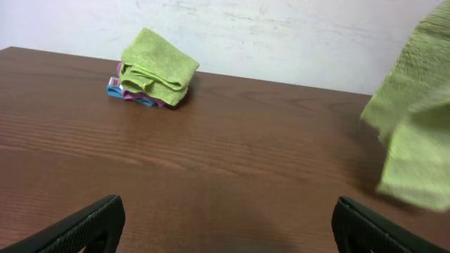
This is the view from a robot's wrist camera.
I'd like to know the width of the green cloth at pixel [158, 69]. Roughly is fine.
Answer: 13 centimetres
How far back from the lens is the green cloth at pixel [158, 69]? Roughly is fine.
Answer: 41 centimetres
